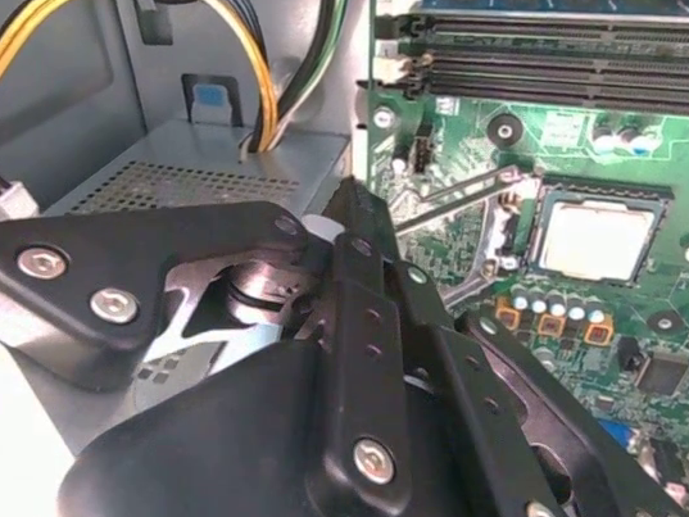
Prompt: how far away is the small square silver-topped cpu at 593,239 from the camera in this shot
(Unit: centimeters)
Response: 19.0 cm from the camera.

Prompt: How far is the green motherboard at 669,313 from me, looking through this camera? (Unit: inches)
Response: Maybe 8.2 in.

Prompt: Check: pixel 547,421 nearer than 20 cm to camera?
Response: yes

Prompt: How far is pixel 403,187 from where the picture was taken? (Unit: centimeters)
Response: The camera is 20.7 cm from pixel 403,187.

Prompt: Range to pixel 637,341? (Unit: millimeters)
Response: Close to 221 mm.

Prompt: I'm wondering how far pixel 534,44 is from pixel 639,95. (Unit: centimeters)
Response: Roughly 3.5 cm.

